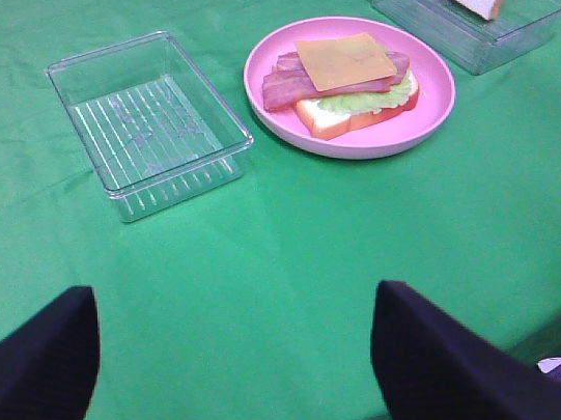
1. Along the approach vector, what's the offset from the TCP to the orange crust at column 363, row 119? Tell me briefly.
The orange crust at column 363, row 119 is 38.7cm ahead.
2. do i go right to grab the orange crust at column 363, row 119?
Yes.
